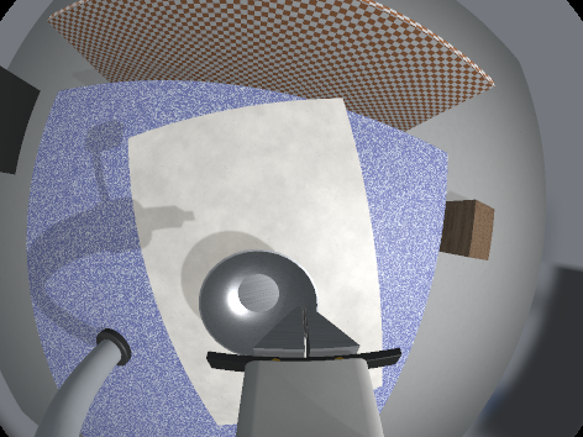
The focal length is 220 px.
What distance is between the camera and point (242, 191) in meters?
0.36

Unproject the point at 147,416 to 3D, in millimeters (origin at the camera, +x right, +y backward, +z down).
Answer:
(-386, -324, 526)

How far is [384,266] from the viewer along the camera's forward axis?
40.9 cm

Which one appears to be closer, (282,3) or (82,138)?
(282,3)

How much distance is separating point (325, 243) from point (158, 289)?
320 millimetres

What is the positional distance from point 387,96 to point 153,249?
651 mm

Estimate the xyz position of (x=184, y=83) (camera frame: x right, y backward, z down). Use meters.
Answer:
(-0.210, -0.343, -0.268)

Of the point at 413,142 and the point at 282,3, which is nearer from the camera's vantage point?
the point at 282,3

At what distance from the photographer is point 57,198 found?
0.970 feet

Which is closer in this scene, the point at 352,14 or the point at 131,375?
the point at 352,14

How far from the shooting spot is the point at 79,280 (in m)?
0.31

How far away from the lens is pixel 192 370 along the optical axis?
0.35 m

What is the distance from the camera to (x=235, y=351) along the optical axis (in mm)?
295

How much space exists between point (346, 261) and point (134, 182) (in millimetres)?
423

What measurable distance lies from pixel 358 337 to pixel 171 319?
38.0cm

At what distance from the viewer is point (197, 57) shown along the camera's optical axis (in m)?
0.43

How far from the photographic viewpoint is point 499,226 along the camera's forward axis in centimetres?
160.6

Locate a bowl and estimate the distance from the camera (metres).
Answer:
[252, 296], 0.364 metres
